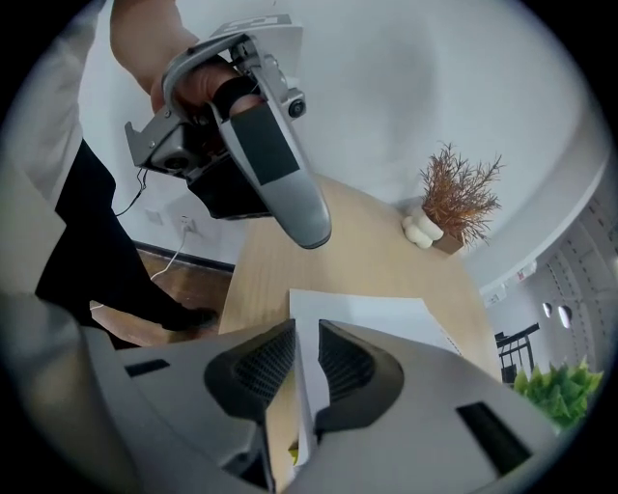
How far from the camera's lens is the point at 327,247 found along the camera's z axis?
0.225 meters

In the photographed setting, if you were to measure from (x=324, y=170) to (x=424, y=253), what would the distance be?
1.256 ft

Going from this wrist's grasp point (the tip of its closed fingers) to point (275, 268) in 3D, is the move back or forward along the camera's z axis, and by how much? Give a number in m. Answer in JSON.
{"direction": "forward", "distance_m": 0.065}

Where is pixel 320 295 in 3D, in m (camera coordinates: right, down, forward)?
(0.016, 0.054, 0.166)

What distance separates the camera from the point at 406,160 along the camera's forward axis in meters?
0.357

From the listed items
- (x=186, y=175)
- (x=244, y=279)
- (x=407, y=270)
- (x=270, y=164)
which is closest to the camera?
(x=270, y=164)

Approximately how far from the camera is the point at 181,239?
624mm

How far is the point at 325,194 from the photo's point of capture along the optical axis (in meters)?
0.333

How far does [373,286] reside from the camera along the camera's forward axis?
8.20 inches

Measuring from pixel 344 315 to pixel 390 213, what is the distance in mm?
401

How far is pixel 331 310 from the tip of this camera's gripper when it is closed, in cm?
6.2

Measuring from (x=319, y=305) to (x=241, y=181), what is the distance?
0.462ft

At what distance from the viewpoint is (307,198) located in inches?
2.57

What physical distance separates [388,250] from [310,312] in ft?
0.755

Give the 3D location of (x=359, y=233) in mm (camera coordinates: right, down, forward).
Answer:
(107, -31, 282)

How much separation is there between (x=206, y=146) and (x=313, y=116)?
0.332 m

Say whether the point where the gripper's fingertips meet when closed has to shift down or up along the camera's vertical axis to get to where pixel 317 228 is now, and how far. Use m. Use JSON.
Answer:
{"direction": "up", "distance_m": 0.064}

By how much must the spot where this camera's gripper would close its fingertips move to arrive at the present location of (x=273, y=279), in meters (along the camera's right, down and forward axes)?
(-0.030, -0.019, 0.055)

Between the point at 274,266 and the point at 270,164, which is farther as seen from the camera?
the point at 274,266

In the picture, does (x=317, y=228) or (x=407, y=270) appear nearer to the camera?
(x=317, y=228)

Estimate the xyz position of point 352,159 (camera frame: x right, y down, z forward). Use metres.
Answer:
(0.135, -0.260, 0.372)

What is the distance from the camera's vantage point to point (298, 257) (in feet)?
0.636

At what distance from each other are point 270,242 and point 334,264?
9.5 centimetres

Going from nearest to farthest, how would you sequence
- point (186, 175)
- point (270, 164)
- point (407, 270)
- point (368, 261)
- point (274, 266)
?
1. point (270, 164)
2. point (186, 175)
3. point (274, 266)
4. point (368, 261)
5. point (407, 270)

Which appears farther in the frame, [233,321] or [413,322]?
[413,322]

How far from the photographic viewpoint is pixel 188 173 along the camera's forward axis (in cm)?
9.8

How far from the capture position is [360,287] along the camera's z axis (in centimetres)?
19.9
